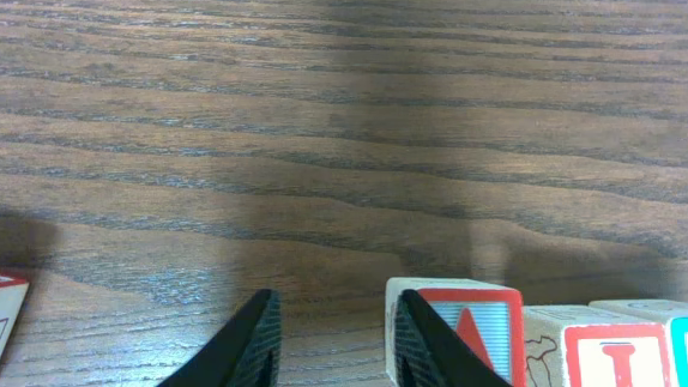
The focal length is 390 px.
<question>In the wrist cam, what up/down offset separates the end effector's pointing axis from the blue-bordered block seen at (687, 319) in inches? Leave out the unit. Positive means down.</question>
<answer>0.4</answer>
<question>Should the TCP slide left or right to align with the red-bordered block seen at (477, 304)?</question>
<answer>right</answer>
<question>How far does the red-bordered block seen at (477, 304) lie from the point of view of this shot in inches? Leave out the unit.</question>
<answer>3.9</answer>
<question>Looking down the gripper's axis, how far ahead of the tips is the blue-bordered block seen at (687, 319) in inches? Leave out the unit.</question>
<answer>0.2</answer>
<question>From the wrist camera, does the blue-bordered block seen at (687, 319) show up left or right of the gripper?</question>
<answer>right</answer>
